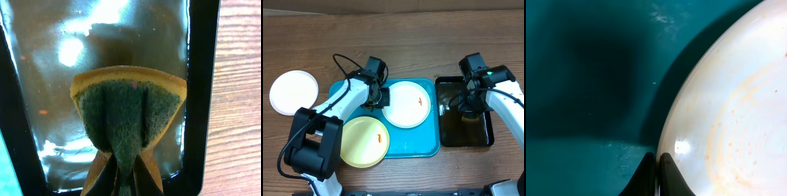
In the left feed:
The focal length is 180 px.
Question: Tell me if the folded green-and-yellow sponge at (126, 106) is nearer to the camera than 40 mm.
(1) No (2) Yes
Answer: 1

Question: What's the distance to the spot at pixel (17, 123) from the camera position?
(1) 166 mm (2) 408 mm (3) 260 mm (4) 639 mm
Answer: 1

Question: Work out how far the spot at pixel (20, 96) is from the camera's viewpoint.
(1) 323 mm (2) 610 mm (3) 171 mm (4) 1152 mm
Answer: 3

